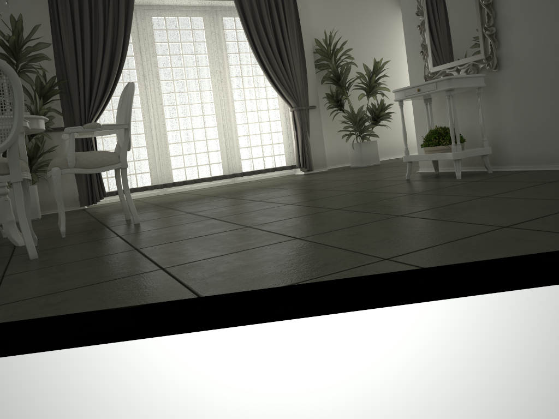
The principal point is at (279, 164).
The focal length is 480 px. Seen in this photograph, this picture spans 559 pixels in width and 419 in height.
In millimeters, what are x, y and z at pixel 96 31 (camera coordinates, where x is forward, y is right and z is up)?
(5631, -2140, 1544)

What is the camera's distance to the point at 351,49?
23.3 ft

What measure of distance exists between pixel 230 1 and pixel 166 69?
1.35m

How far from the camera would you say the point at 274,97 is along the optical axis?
22.1ft

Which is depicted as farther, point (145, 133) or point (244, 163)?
point (244, 163)

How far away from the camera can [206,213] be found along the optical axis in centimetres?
359

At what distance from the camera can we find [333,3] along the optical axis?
7.69m

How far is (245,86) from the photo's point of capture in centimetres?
663

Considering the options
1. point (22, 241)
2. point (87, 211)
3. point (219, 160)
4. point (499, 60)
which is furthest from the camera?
point (219, 160)

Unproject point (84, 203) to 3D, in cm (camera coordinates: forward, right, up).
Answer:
(550, -223, -45)

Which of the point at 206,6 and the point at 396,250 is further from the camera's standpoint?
the point at 206,6

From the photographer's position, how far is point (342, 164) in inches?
303

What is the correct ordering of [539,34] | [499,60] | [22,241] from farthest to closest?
1. [499,60]
2. [539,34]
3. [22,241]

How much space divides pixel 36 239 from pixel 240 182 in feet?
13.1

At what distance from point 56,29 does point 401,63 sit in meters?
5.42

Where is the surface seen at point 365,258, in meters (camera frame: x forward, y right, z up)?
(1.65, 0.30, -0.33)

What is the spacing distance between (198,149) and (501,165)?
372 cm

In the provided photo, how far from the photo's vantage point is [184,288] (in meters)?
1.57

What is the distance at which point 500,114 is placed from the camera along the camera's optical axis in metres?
3.95

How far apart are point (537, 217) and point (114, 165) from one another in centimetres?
266

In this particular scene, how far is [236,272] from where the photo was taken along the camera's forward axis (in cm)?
169

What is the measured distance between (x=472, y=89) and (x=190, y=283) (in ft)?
10.6

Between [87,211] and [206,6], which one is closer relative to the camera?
[87,211]
